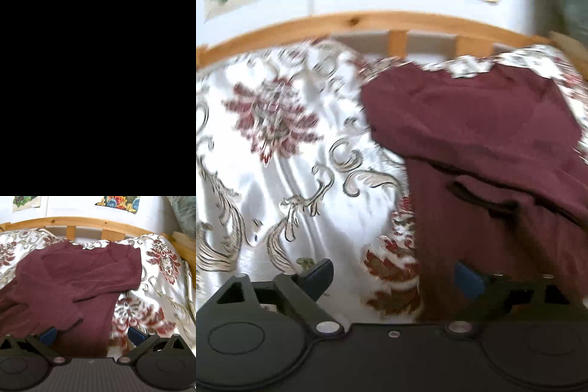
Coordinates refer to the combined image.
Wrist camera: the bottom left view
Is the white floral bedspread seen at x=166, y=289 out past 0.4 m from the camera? no
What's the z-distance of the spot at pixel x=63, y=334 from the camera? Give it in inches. The spot at pixel x=63, y=334 has a depth from the camera of 6.9 in.
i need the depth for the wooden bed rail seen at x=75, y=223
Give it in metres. The camera is separated from the wooden bed rail seen at x=75, y=223 by 0.498 m.
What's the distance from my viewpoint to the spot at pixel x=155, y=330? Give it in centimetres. The range from the camera to the spot at pixel x=155, y=330 is 17.8 cm.
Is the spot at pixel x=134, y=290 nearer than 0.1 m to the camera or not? no
